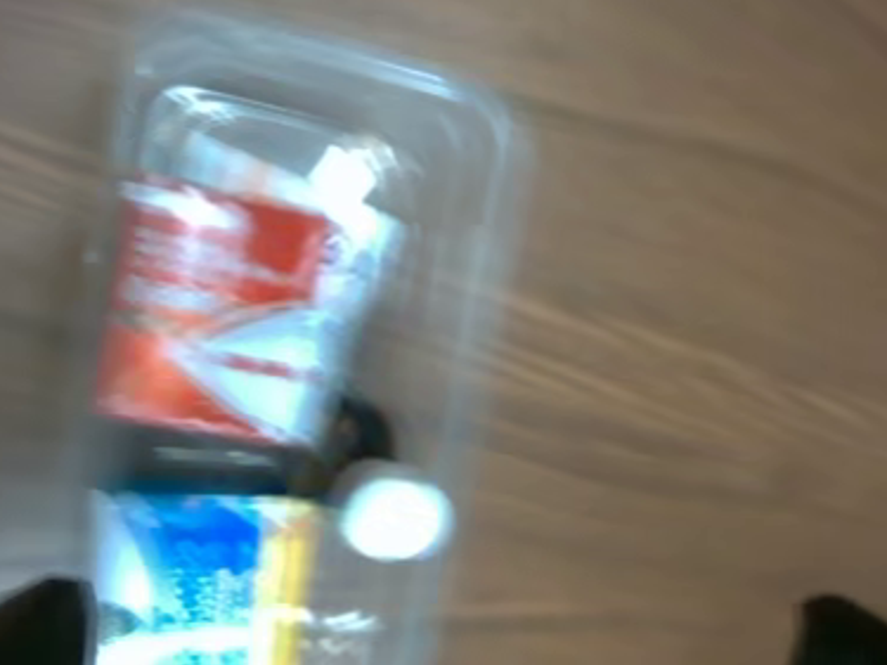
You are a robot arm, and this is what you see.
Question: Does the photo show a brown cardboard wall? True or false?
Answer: False.

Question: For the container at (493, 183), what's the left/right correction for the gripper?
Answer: 25 mm right.

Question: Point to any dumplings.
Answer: I can't see the dumplings here.

